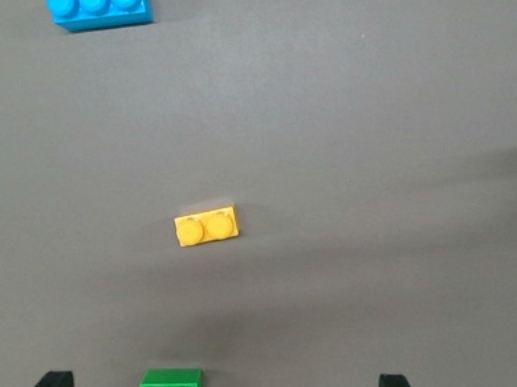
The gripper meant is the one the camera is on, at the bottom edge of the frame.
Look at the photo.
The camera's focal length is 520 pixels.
Q1. To aim at the blue three-stud brick, where should the TCP go, across and up or down in cm?
A1. left by 13.0, up by 21.7

Q2. Along the approach vector, what's the offset from the TCP to the blue three-stud brick in cm?
A2. 36.3

Q3. Is the yellow block further left than the gripper is?
A3. yep

Q4. What forward distance along the gripper's axis separates the fingertips from the yellow block in cm?
A4. 37.4

